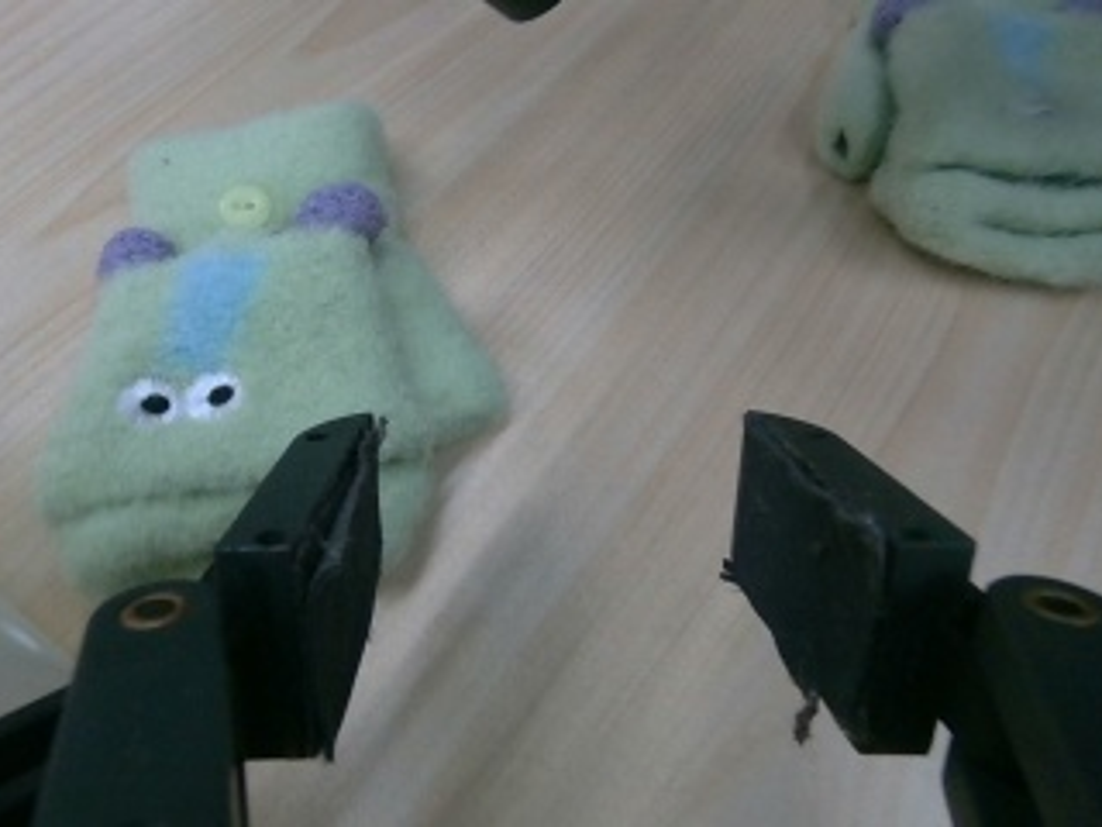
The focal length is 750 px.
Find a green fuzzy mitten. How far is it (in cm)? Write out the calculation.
Location: (256, 339)
Endpoints: (79, 366), (462, 324)
Apparent span = sqrt((462 - 79)^2 + (366 - 324)^2) = 385 px
Actual span ≈ 7.5 cm
Depth = focal length * actual span / apparent span = 750 * 7.5 / 385 = 14.6 cm
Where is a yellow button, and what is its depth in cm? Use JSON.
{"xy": [246, 205], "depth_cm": 17.5}
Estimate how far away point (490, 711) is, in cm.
13.0
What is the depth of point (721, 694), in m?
0.131
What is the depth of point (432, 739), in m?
0.128
